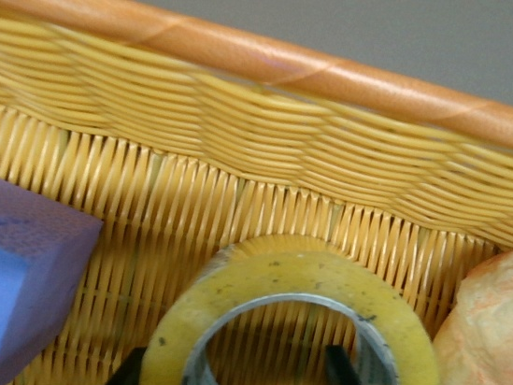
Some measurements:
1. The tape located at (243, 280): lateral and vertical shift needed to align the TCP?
For a straight-on approach to the tape located at (243, 280), shift the end effector 4 millimeters to the right and 47 millimeters up.
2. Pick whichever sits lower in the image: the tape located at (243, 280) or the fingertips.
The fingertips are lower in the image.
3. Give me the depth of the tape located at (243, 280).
The tape located at (243, 280) appears at a camera distance of 117 millimeters.
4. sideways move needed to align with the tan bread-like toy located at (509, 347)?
The TCP must translate sideways to align with the tan bread-like toy located at (509, 347), by 103 millimeters to the right.
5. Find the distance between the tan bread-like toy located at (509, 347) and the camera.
The range from the camera to the tan bread-like toy located at (509, 347) is 134 millimeters.
